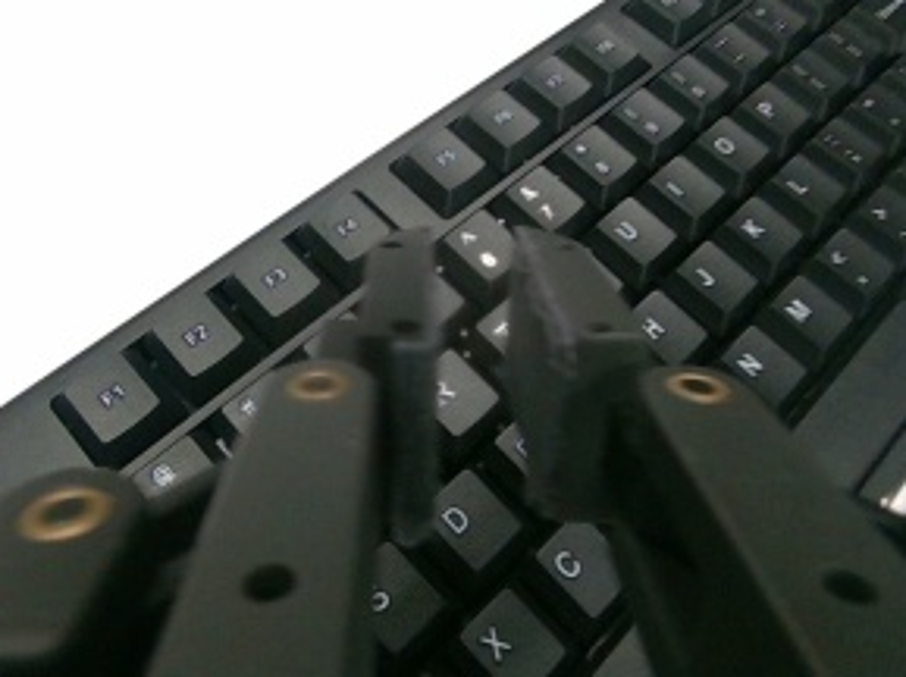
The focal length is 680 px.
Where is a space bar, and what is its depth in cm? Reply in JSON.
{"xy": [869, 402], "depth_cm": 13.8}
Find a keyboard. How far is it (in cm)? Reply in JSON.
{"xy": [797, 139], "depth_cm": 16.7}
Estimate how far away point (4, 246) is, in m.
0.16
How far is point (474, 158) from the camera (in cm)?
15.3
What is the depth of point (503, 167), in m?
0.16
